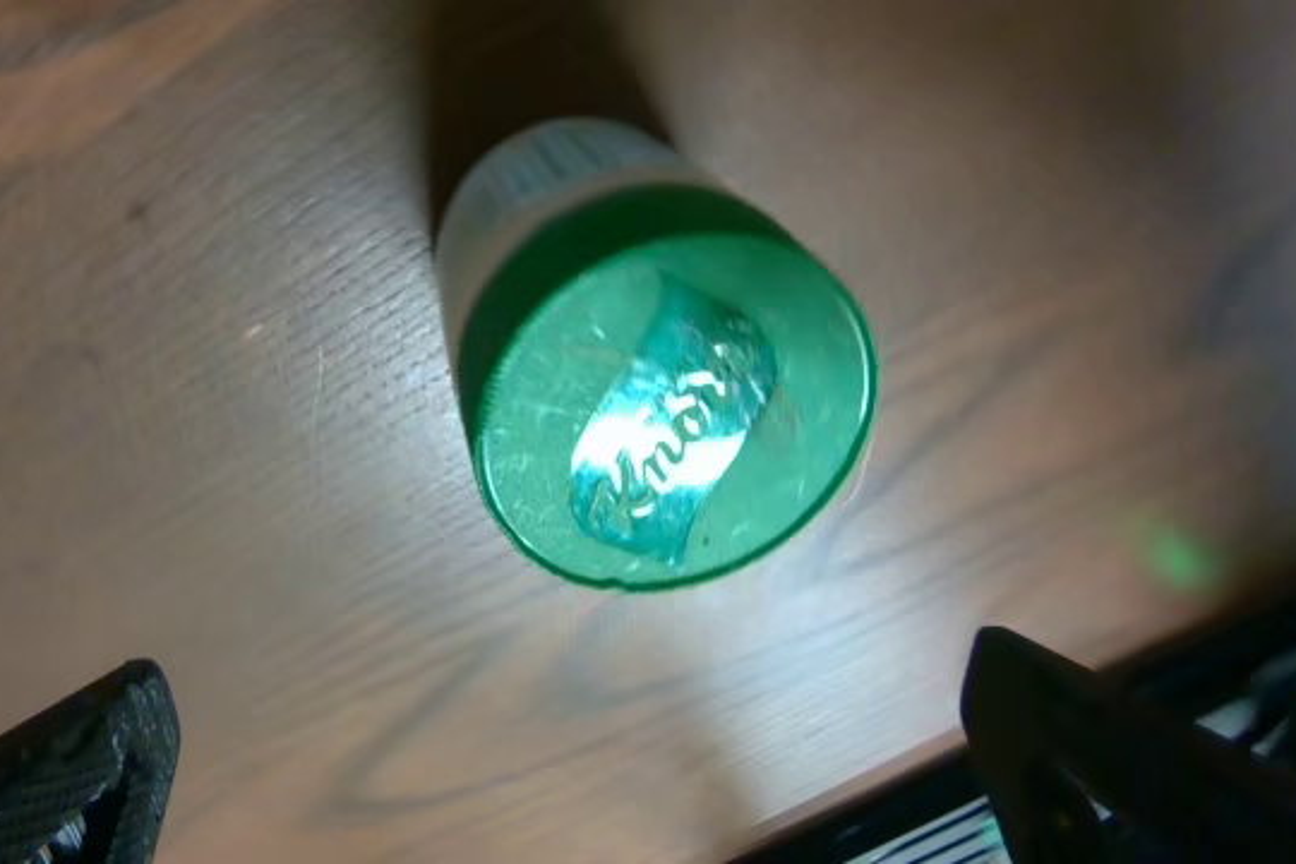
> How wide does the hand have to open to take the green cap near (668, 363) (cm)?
~6.4 centimeters.
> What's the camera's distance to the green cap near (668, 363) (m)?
~0.121 meters.
